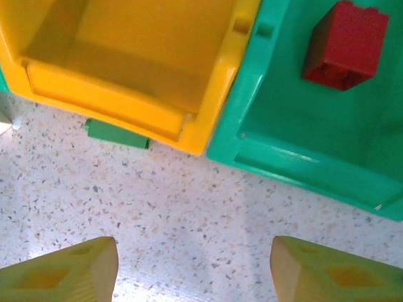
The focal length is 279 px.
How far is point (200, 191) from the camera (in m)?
0.19
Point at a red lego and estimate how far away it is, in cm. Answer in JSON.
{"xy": [345, 44], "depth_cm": 15.8}
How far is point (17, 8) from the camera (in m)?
0.14
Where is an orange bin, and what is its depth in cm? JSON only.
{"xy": [132, 40], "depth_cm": 19.1}
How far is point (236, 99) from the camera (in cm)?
13.0
